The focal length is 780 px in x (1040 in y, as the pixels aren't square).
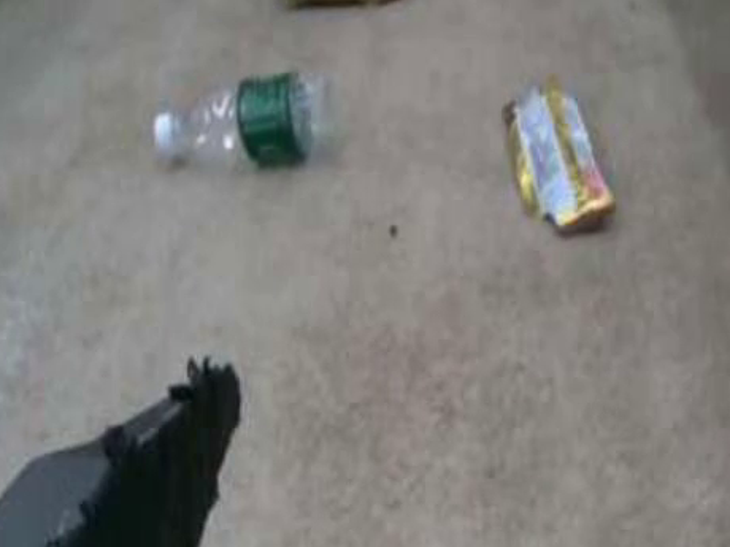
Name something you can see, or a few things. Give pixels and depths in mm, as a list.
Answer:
- bottle [246,121]: 790 mm

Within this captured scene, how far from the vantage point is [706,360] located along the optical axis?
0.523m

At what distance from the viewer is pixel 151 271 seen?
72.0 cm

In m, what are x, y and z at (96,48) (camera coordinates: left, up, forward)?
(0.338, 0.213, 1.109)

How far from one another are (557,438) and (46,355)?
16.14 inches

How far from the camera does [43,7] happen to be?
1.253m

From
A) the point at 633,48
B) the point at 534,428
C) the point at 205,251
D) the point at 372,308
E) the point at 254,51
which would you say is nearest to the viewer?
the point at 534,428

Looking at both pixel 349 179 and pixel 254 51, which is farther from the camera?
pixel 254 51

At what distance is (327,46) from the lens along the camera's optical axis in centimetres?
100.7

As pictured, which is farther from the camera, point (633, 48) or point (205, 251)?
point (633, 48)

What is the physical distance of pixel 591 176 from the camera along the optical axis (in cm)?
66.7

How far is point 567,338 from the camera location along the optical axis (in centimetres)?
56.5

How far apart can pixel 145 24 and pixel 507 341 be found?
75.5cm

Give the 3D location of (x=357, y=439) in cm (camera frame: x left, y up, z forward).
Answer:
(0.3, -8.6, 53.3)

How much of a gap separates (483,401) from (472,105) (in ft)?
1.220

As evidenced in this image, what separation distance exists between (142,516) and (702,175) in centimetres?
68.7

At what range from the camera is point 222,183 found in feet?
2.667

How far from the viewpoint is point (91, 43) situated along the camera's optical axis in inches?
44.47
